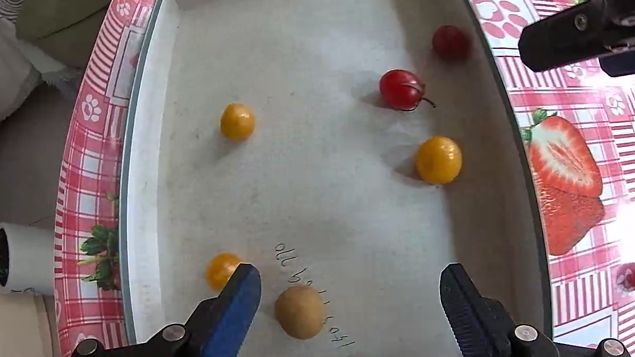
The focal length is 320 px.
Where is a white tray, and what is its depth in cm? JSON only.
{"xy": [293, 32], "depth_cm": 19.9}
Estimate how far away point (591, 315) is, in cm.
14.3
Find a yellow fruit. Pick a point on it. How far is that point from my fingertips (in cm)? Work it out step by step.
Where the fingertips would meet: pixel (349, 267), depth ≈ 13.1 cm
Yellow fruit: pixel (438, 156), depth ≈ 15.0 cm
Ahead = object depth − fingertip depth = 15.0 − 13.1 = 1.9 cm
Right of the fingertips ≈ 4.3 cm
Down from the fingertips ≈ -4.8 cm
Straight-line distance = √(ahead² + right² + down²) = √(1.9² + 4.3² + (-4.8)²) = 6.7 cm
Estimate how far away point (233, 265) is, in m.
0.151
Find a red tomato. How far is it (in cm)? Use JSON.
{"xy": [452, 44], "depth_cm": 17.3}
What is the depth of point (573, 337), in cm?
14.1
